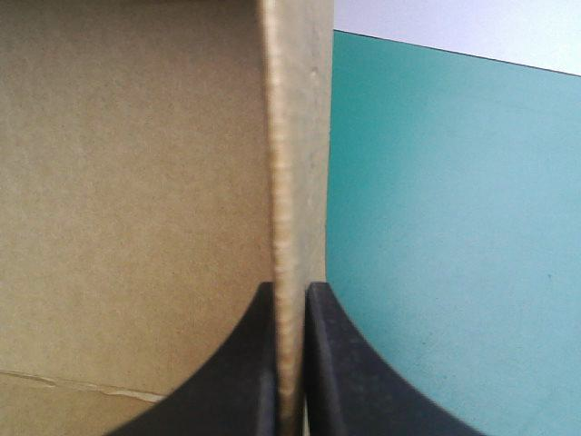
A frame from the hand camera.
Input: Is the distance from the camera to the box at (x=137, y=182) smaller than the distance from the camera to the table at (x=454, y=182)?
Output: Yes
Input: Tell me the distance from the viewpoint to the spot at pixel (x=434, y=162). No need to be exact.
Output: About 44 centimeters from the camera.
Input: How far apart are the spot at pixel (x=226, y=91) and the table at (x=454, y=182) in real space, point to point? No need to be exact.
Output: Straight line: 32 centimeters.
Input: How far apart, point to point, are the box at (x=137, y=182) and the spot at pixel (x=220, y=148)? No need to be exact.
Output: approx 4 centimeters
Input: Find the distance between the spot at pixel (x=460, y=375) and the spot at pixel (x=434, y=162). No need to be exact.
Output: 19 centimeters
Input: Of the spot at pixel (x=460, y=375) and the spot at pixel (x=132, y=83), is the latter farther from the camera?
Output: No
